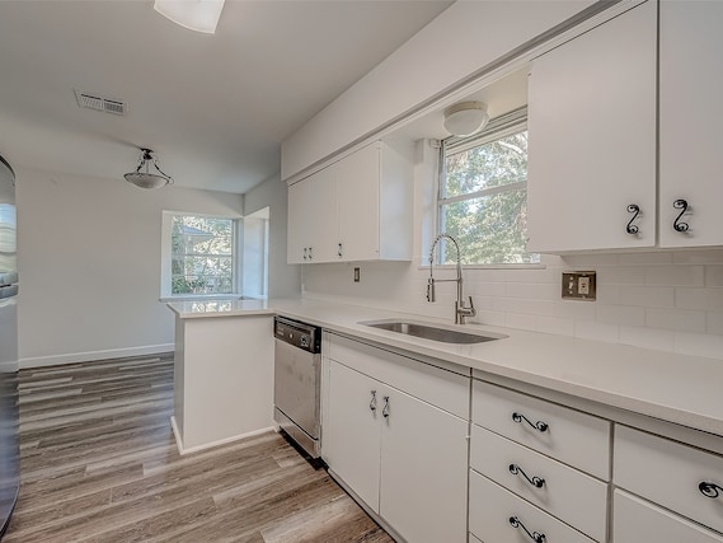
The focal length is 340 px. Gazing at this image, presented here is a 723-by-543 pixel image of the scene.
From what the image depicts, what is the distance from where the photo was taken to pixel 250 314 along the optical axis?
2.41m

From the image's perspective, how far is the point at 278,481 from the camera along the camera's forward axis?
76.7 inches

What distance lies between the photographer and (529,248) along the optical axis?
1.37 meters

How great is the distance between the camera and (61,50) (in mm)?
1819

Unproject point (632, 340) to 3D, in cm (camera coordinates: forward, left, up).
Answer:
(132, -101, -26)

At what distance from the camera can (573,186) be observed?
1227 mm

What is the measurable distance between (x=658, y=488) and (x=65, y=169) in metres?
5.58

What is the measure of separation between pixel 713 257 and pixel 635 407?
2.41 ft

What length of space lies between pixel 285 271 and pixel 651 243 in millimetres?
3462

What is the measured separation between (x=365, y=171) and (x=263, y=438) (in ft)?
6.60

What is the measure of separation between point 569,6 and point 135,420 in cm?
359

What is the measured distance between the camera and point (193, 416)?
7.31ft

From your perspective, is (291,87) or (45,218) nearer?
(291,87)

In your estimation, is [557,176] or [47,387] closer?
[557,176]

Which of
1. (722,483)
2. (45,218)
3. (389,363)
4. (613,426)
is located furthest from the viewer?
(45,218)

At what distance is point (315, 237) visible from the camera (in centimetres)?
285

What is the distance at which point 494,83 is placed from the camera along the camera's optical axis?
59.5 inches

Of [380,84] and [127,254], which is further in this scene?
[127,254]

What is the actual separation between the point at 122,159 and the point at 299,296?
2.44 meters

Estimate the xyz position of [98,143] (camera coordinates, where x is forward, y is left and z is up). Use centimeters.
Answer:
(315, 251, 122)

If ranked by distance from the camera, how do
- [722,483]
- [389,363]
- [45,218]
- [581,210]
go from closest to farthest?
1. [722,483]
2. [581,210]
3. [389,363]
4. [45,218]

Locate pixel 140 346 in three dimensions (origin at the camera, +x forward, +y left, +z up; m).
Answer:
(4.54, 3.04, -1.03)

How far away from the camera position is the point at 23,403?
290cm
